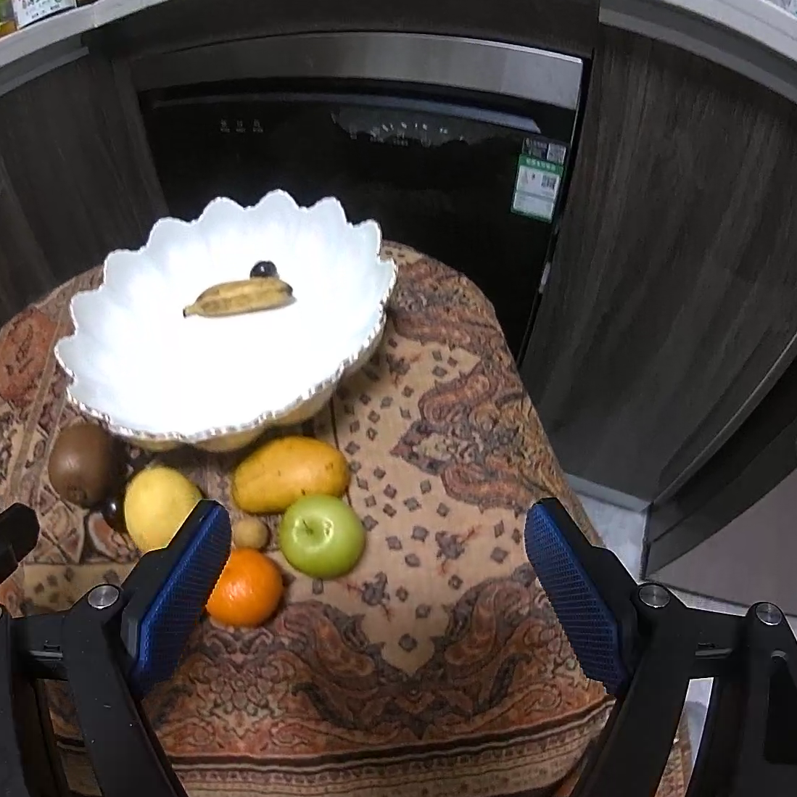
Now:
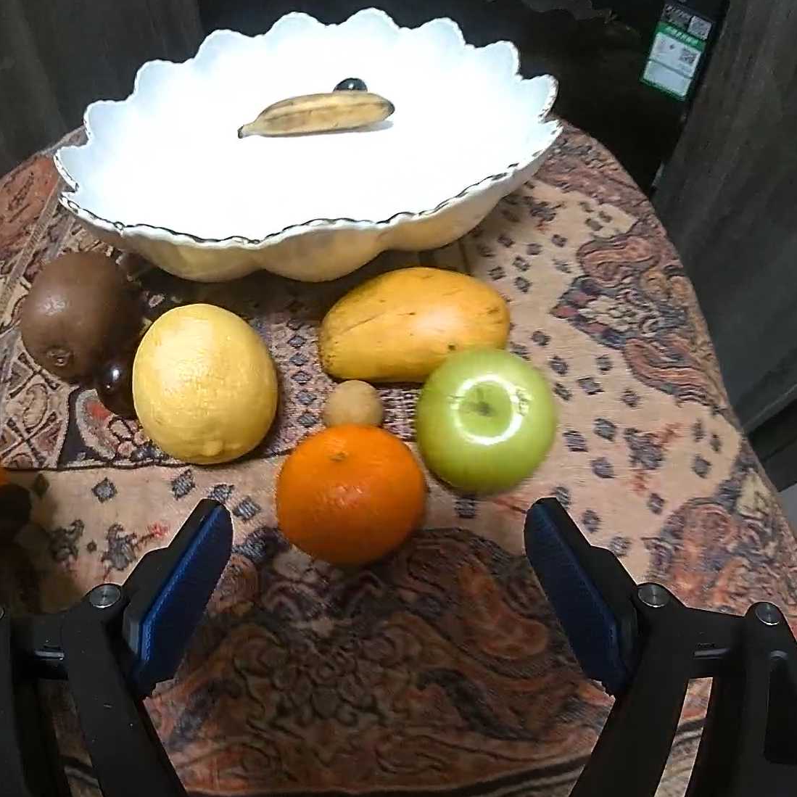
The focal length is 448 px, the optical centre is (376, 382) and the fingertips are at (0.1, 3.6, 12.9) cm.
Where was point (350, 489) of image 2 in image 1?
[234, 584]
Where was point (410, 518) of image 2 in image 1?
[272, 594]
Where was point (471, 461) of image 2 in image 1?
[305, 561]
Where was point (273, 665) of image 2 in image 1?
[210, 677]
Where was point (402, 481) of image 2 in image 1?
[267, 574]
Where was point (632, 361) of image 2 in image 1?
[448, 482]
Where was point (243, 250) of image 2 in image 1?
[179, 441]
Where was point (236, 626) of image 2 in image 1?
[190, 654]
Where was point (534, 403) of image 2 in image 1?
[339, 528]
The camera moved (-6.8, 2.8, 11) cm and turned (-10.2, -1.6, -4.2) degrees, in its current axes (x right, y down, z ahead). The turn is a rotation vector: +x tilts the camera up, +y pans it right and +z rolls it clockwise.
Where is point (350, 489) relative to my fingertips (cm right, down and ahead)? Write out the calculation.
In image 1: (234, 584)
Lens distortion: too large to triangulate
Depth by eye ≈ 12.7 cm
Right of the camera = (x - centre x) * depth / focal length = (350 - 376) * 12.7 / 448 = -0.7 cm
Down from the camera = (y - centre y) * depth / focal length = (489 - 382) * 12.7 / 448 = 3.0 cm
Offset = (right, down, depth) - fingertips = (-0.7, 3.0, 12.7) - (0.1, 3.6, 12.9) = (-0.8, -0.6, -0.2) cm
Between the fingers? yes
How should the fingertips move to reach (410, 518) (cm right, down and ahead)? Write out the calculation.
In image 1: (272, 594)
Lens distortion: too large to triangulate
Depth by eye ≈ 13.1 cm
Right of the camera = (x - centre x) * depth / focal length = (410 - 376) * 13.1 / 448 = 1.0 cm
Down from the camera = (y - centre y) * depth / focal length = (518 - 382) * 13.1 / 448 = 4.0 cm
Offset = (right, down, depth) - fingertips = (1.0, 4.0, 13.1) - (0.1, 3.6, 12.9) = (0.9, 0.4, 0.2) cm
Between the fingers? yes
